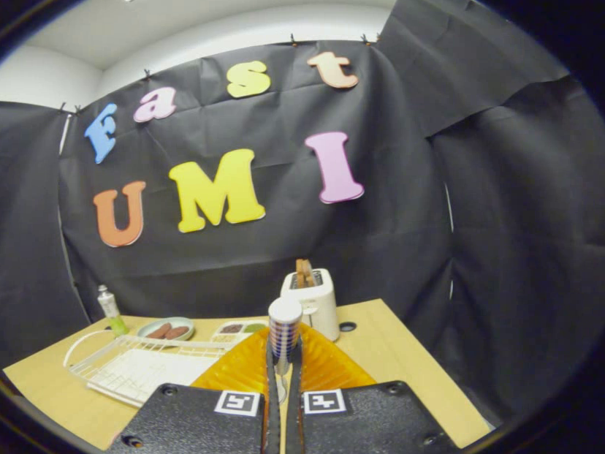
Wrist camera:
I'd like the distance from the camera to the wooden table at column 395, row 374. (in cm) 32
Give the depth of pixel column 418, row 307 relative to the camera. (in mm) 842
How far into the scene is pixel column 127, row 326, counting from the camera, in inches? 25
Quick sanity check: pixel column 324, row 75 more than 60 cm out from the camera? Yes
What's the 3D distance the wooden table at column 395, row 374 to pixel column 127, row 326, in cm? 90
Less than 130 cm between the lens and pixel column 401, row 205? Yes
